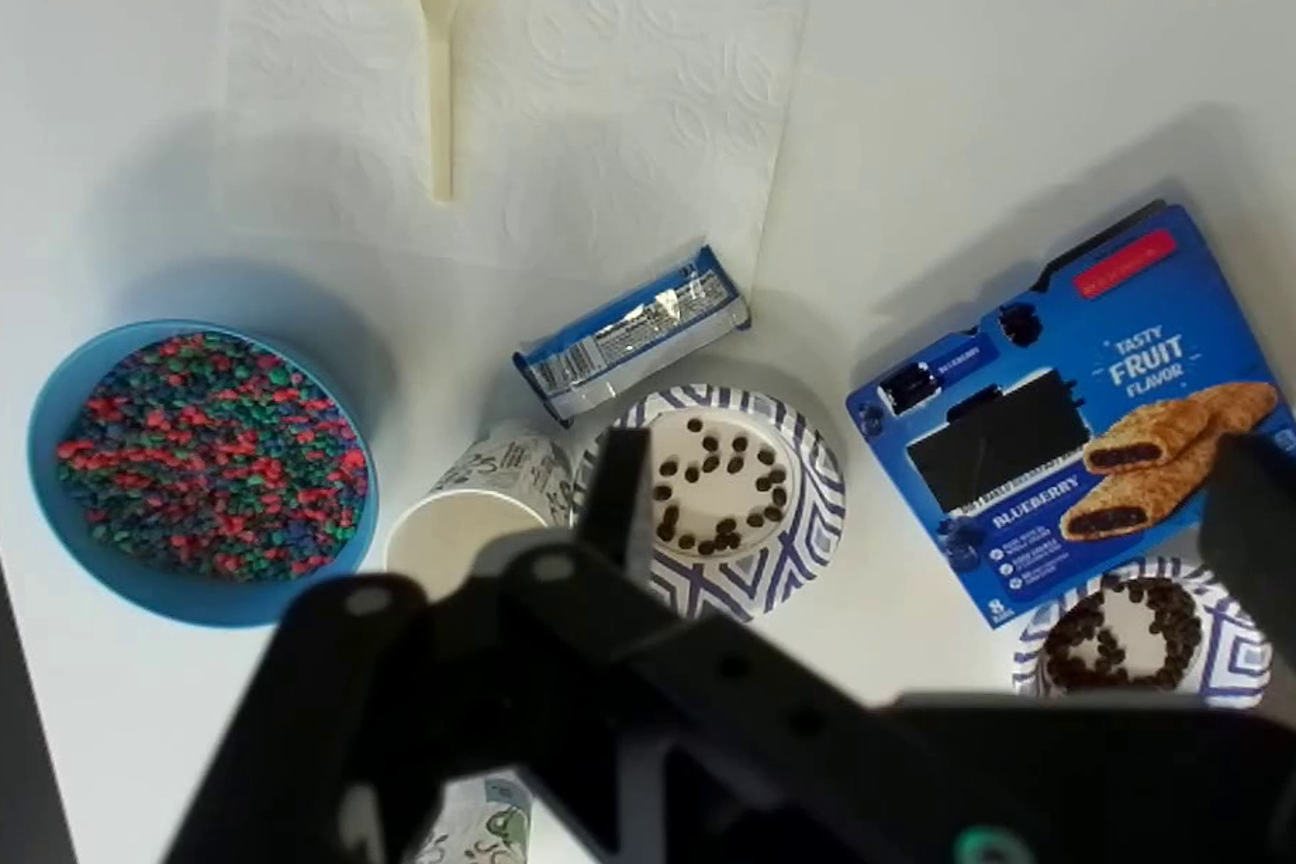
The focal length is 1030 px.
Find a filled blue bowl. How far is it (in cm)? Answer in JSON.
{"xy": [162, 600], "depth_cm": 55.9}
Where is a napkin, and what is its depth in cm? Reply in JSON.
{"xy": [625, 92], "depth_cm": 52.2}
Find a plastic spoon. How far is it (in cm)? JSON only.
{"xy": [441, 42], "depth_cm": 50.9}
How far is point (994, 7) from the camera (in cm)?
50.9
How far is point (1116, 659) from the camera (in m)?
0.584
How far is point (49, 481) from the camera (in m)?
0.532
